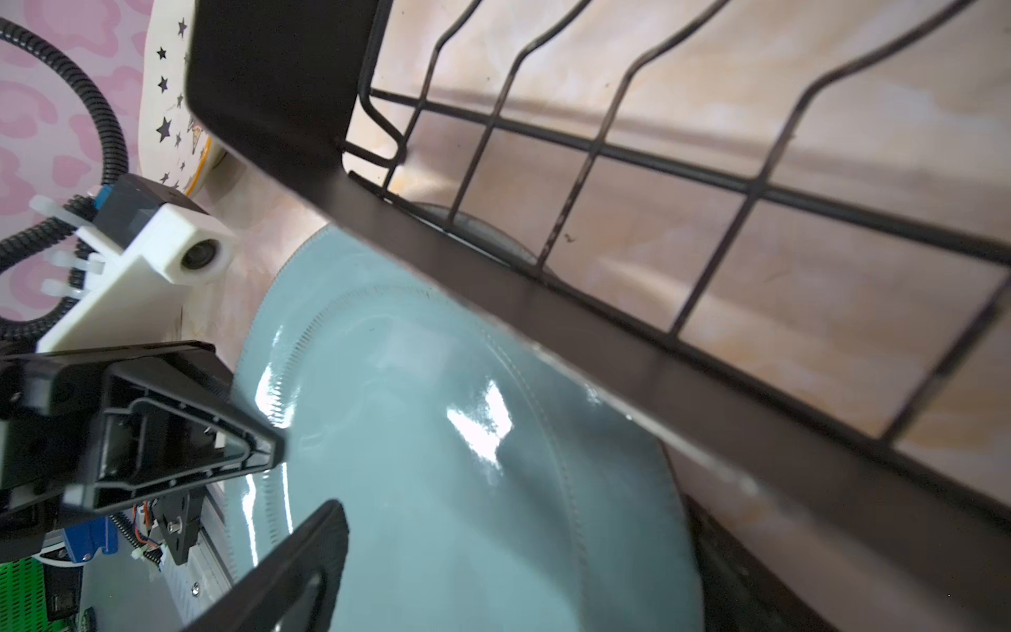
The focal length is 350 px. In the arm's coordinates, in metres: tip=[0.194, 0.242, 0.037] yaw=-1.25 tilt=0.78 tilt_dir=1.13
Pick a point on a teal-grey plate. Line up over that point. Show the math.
Teal-grey plate: at (503, 488)
Going straight down, the gripper lands at: (528, 497)
Gap right in the image ≈ -0.010 m
Gap up in the image ≈ -0.001 m
Image right, in the arm's axes = (cos(yaw), sin(yaw)) = (cos(-1.25), sin(-1.25)) = (0.315, -0.949)
Image up, in the arm's axes = (-sin(yaw), cos(yaw)) = (0.949, 0.315)
Move = gap right × image right + gap up × image up = -0.010 × (0.315, -0.949) + (-0.001) × (0.949, 0.315) = (-0.004, 0.009) m
Target = tip + move = (0.194, 0.242) + (-0.004, 0.009) = (0.190, 0.251) m
Distance to move = √((-0.004)² + 0.009²) = 0.010 m
Already lined up (within 0.02 m)? 0.010 < 0.02, so yes
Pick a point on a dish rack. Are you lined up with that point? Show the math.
Dish rack: at (275, 84)
Going straight down, the gripper lands at: (528, 497)
Gap right in the image ≈ -0.072 m
Gap up in the image ≈ 0.125 m
Image right, in the arm's axes = (cos(yaw), sin(yaw)) = (cos(-1.25), sin(-1.25)) = (0.315, -0.949)
Image up, in the arm's axes = (-sin(yaw), cos(yaw)) = (0.949, 0.315)
Move = gap right × image right + gap up × image up = -0.072 × (0.315, -0.949) + 0.125 × (0.949, 0.315) = (0.096, 0.108) m
Target = tip + move = (0.194, 0.242) + (0.096, 0.108) = (0.290, 0.350) m
Distance to move = √(0.096² + 0.108²) = 0.144 m
Lined up (within 0.02 m)? 0.144 ≥ 0.02, so no
